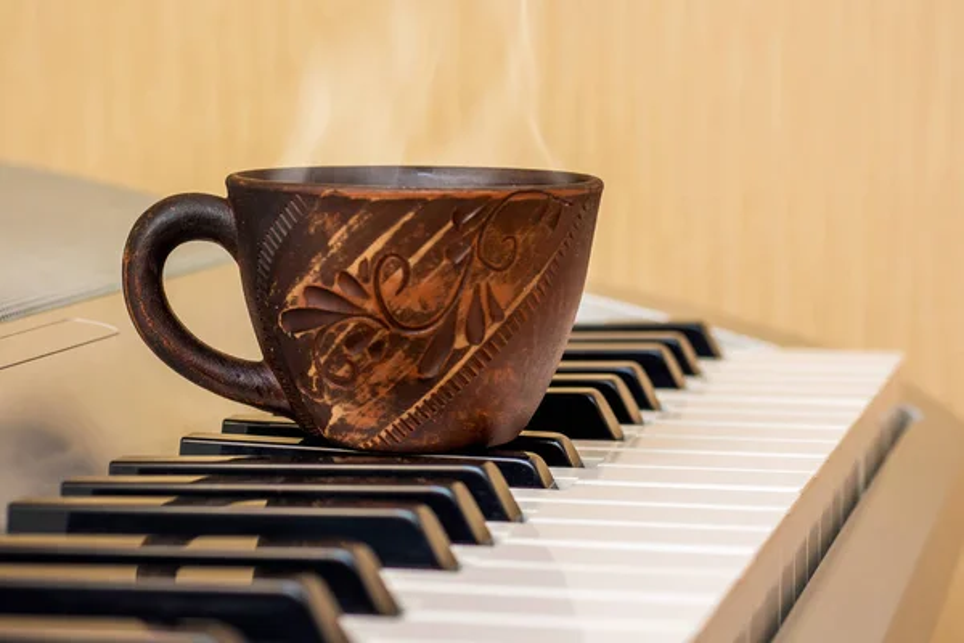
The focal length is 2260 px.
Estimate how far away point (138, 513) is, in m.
0.474
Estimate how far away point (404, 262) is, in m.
0.505
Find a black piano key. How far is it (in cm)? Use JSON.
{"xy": [306, 495], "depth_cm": 48.9}
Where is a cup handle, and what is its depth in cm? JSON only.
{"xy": [166, 322], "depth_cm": 53.8}
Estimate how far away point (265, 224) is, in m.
0.514
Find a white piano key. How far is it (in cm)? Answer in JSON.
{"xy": [572, 581], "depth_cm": 45.6}
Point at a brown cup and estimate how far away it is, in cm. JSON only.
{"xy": [381, 296], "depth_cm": 50.8}
